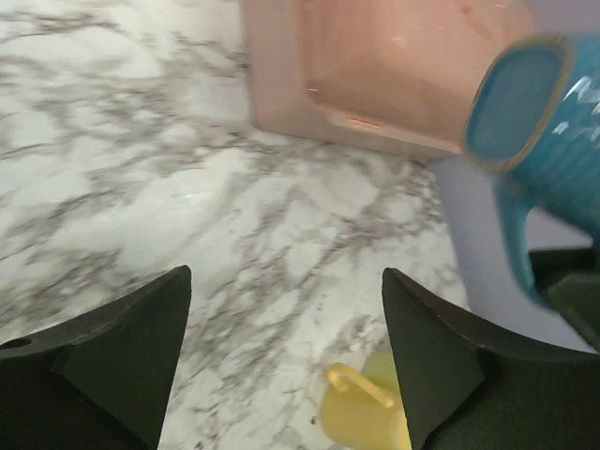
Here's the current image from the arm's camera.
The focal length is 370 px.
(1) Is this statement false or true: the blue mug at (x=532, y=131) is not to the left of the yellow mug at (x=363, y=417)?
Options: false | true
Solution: true
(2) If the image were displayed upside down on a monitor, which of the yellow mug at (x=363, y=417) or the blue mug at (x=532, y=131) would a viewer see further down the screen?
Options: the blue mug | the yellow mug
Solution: the blue mug
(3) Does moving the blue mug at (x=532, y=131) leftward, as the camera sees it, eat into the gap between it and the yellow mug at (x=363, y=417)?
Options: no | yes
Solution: yes
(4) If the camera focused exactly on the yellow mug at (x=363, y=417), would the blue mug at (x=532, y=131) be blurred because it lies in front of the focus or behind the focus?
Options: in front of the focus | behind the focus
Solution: in front of the focus
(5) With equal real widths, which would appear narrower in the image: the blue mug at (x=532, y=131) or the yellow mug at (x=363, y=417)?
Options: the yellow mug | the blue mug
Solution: the yellow mug
